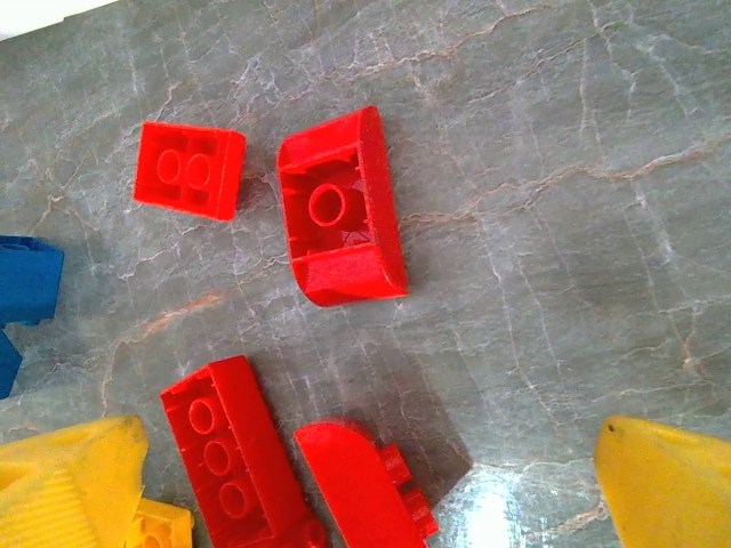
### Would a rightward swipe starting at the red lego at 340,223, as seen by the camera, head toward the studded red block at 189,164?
no

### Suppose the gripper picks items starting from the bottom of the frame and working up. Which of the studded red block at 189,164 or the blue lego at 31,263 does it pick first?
the blue lego

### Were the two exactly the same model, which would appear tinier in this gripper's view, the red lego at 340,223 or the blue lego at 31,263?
the blue lego

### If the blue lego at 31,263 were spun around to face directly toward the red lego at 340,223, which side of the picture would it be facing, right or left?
right

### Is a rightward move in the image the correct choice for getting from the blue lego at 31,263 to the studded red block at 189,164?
yes

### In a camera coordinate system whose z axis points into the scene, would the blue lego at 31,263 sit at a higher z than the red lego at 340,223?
yes

